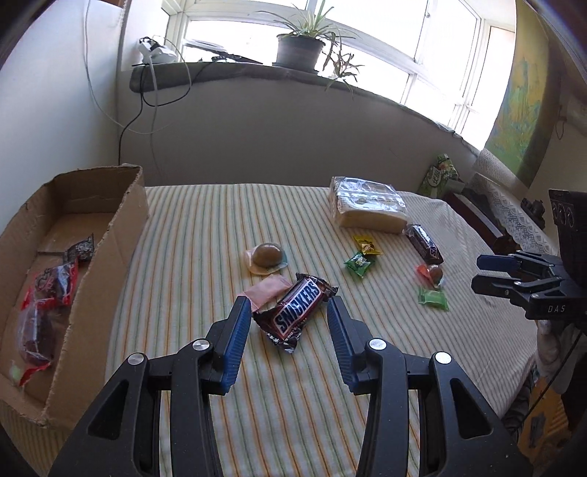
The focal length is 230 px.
Between point (193, 188) and point (209, 381), what's the distance (meters)? -> 0.286
How far from the camera would you say point (426, 101) is (meters)? -> 1.329
Of the two, point (457, 348) and point (361, 146), which one is farther back? -> point (361, 146)
Quick one: depth of point (476, 224) (meters)? -> 0.677
Measure the straight-line distance from point (361, 146) to point (457, 348). I need it in meters. -> 0.684
